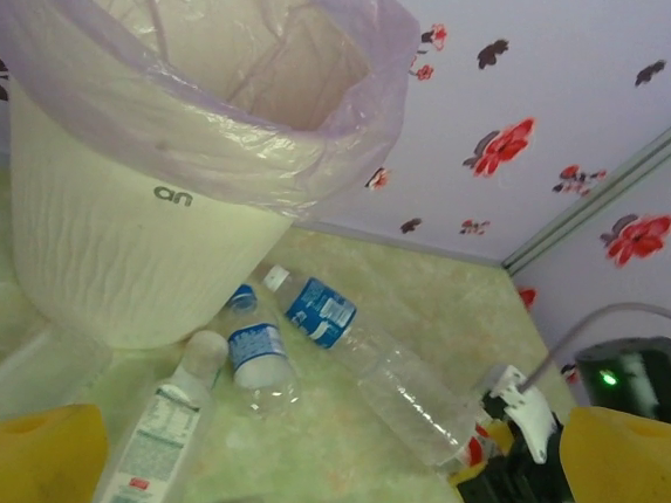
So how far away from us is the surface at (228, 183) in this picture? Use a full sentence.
The depth of the surface at (228, 183) is 25.1 centimeters.
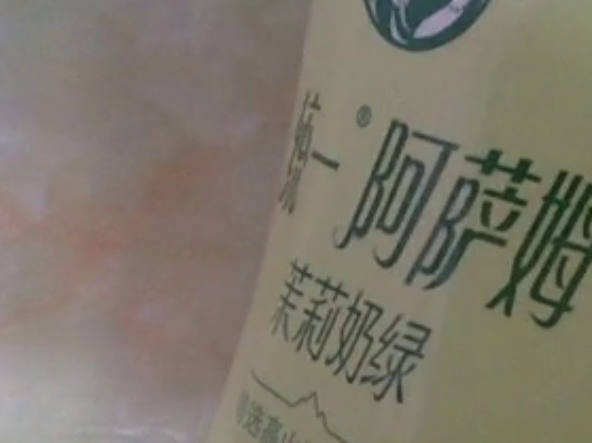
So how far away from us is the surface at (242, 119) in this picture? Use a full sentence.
The depth of the surface at (242, 119) is 12.3 centimeters.
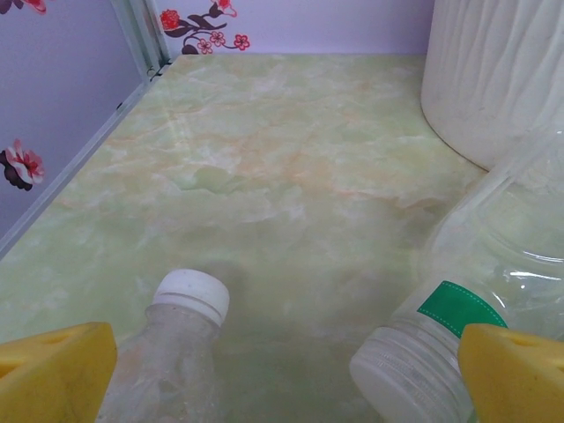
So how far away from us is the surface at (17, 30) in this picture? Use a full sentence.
The depth of the surface at (17, 30) is 29.1 centimeters.
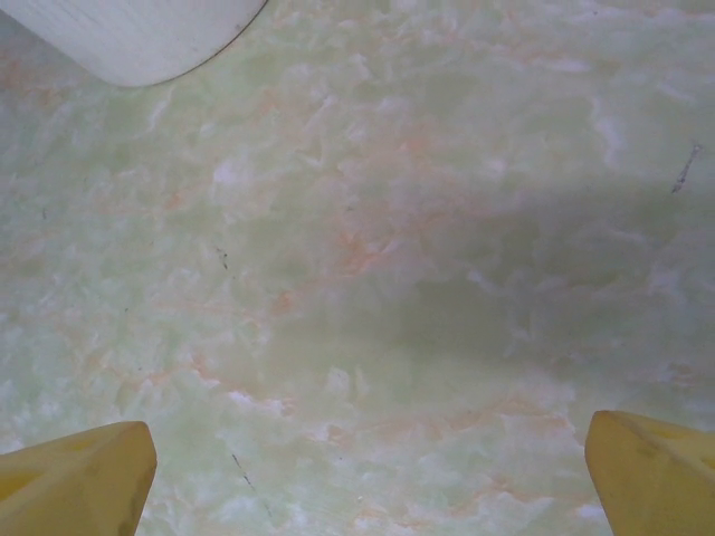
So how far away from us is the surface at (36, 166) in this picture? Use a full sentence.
The depth of the surface at (36, 166) is 37.1 centimeters.
